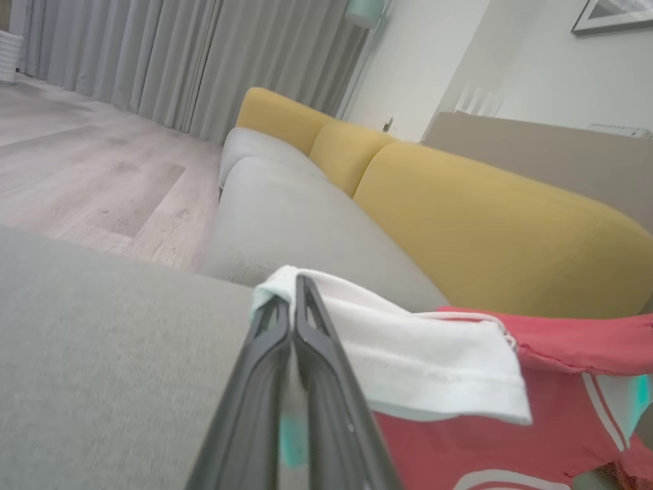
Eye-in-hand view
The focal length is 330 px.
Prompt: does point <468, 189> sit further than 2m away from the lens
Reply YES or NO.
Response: NO

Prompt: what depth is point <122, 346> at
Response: Estimated at 0.239m.

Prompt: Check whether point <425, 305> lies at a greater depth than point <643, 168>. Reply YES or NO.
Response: NO

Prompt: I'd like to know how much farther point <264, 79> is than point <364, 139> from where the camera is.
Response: Just about 1.491m.

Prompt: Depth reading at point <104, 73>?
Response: Estimated at 2.904m.

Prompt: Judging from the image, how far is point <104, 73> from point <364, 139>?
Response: About 2.753m.

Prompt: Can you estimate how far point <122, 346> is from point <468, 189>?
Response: I get 0.962m.

